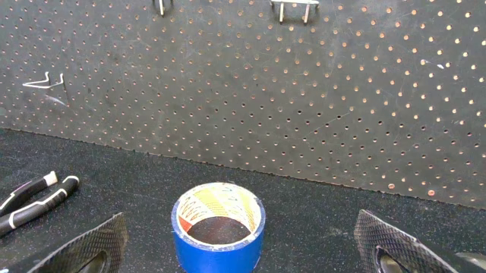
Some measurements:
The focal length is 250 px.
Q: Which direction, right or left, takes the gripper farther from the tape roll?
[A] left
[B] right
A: B
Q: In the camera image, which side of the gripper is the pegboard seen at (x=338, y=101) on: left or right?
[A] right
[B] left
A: A
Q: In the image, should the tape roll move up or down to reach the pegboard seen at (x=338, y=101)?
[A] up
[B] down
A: A
